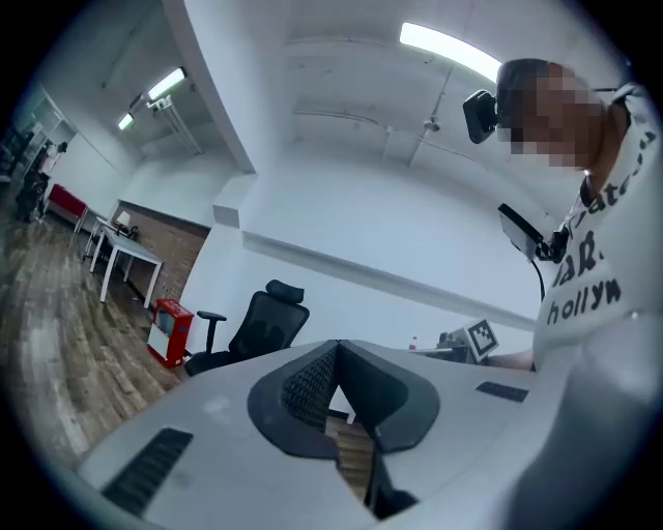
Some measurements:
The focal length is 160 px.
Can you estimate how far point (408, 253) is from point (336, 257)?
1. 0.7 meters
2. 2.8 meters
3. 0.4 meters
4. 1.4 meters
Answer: 1.
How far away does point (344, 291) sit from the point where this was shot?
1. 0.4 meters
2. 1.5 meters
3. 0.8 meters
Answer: 2.
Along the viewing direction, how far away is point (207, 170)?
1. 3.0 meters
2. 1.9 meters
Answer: 2.
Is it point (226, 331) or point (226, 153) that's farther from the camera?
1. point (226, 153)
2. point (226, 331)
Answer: 1.
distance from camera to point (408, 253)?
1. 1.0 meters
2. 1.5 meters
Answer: 2.
